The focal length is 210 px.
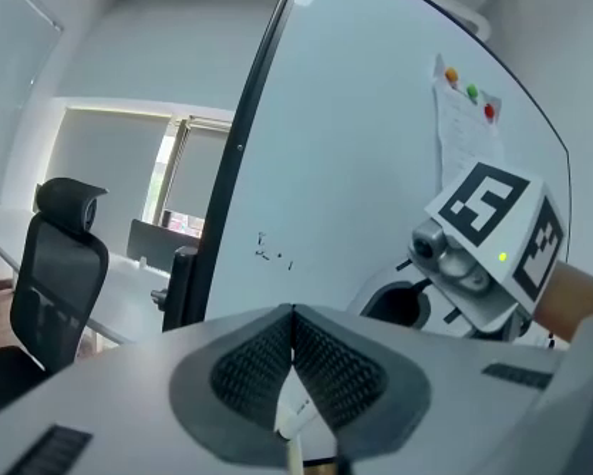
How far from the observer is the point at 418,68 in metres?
0.242

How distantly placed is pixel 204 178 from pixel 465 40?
1449mm

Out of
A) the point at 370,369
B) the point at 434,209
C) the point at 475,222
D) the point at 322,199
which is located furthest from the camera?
the point at 322,199

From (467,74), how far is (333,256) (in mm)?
435

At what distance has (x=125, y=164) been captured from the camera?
3.998ft

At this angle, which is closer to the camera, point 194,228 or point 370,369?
point 370,369

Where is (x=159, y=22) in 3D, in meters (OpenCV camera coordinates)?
(-1.110, -1.678, 0.995)

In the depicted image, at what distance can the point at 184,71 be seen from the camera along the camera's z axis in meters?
1.068

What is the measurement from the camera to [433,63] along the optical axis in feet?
0.813

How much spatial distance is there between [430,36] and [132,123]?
1.825 metres

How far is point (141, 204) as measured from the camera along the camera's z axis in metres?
1.252

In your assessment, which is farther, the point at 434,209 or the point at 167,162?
the point at 167,162

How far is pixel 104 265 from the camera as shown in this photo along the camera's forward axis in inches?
19.04

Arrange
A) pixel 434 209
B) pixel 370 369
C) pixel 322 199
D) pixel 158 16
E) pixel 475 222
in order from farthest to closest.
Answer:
1. pixel 158 16
2. pixel 322 199
3. pixel 434 209
4. pixel 475 222
5. pixel 370 369

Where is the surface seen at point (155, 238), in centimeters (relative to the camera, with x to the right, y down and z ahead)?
(-78.3, 2.7, 107.6)

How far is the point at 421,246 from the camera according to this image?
15.3 centimetres

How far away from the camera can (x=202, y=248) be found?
0.646 ft

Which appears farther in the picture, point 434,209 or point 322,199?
point 322,199

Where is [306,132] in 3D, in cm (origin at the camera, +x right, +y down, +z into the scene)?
(1.1, -11.1, 21.0)

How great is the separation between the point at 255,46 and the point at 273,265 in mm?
1602

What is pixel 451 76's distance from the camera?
0.259 metres

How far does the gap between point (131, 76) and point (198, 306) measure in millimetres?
1842

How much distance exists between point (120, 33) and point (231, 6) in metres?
1.025
